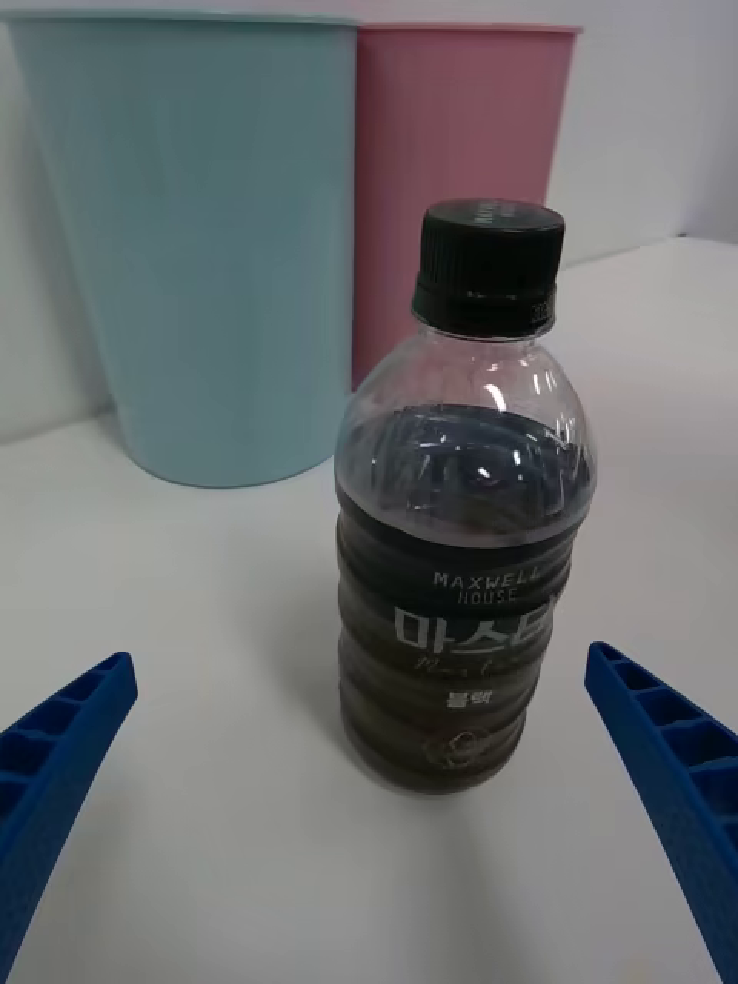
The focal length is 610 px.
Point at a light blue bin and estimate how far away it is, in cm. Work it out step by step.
Position in the image: (208, 209)
Opposite edges: (179, 17), (179, 482)
Size in pixels = 482 - 17 = 465 px
True size ≈ 22.1 cm
Depth = focal length × true size / size in pixels = 610 × 22.1 / 465 = 29.0 cm
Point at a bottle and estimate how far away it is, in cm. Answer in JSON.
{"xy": [465, 483], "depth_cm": 13.7}
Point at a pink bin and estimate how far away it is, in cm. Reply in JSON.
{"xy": [423, 114], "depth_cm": 32.4}
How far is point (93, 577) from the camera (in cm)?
29.8
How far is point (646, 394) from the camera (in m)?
0.453
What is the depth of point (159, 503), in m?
0.348
